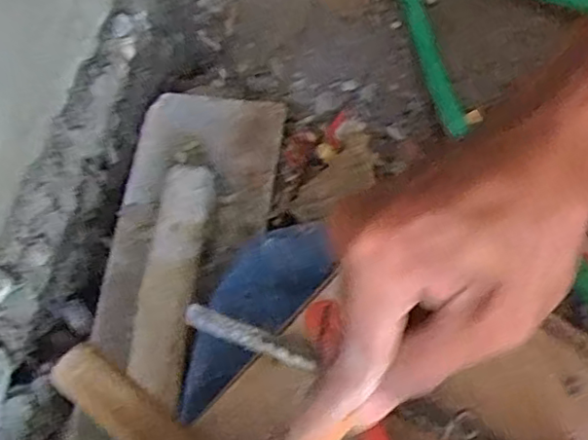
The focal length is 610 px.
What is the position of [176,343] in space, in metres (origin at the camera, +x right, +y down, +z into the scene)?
(-0.074, 0.078, 0.388)

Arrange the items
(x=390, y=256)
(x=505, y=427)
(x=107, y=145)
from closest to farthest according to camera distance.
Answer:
1. (x=390, y=256)
2. (x=505, y=427)
3. (x=107, y=145)

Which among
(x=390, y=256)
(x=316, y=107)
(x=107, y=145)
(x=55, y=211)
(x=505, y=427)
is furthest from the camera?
(x=316, y=107)

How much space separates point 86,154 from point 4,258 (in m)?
0.11

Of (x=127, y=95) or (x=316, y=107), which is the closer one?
(x=127, y=95)

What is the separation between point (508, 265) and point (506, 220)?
0.01 metres

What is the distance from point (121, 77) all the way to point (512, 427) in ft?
1.27

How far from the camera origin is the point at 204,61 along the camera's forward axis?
0.64m

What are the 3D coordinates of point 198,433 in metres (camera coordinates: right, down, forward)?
(-0.045, 0.101, 0.290)

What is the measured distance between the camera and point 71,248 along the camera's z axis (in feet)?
1.49

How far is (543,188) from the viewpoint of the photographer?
196 millimetres

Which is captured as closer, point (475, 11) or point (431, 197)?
point (431, 197)

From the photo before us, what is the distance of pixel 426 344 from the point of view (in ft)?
0.70

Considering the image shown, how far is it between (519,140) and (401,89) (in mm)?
379

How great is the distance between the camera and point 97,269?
49.1 centimetres

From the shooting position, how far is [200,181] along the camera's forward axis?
0.44 meters

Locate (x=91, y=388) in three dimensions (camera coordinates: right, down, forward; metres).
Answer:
(-0.096, 0.080, 0.291)

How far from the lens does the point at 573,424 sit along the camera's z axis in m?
0.29

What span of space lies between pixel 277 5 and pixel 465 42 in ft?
0.62

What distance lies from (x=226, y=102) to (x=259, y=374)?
0.998 ft

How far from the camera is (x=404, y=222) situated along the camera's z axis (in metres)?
0.19

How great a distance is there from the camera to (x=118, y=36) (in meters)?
0.51

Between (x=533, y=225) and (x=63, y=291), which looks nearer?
(x=533, y=225)
